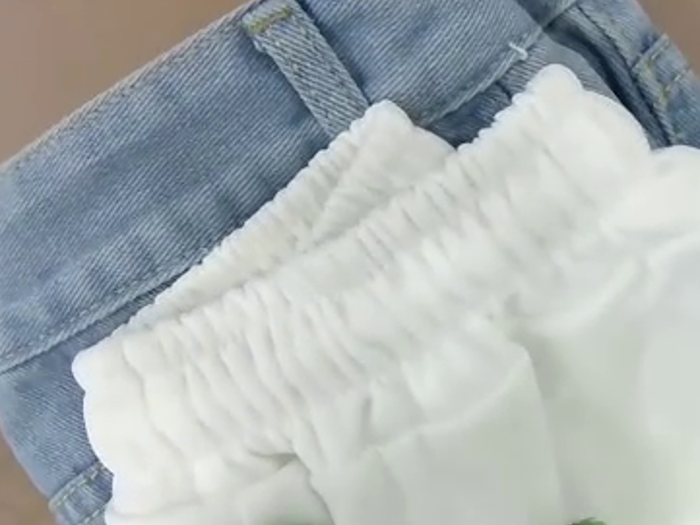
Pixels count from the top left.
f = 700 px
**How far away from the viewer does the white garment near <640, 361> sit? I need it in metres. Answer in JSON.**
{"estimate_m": 0.127}

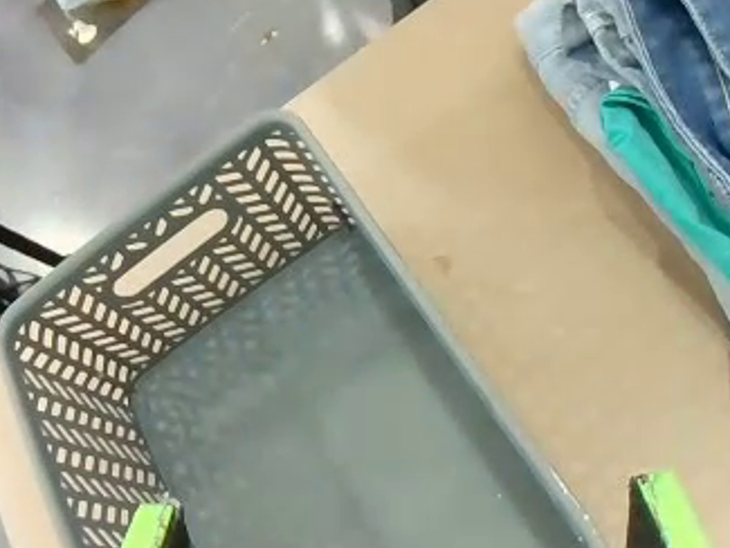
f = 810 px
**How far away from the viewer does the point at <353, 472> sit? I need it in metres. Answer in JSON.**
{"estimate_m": 0.475}

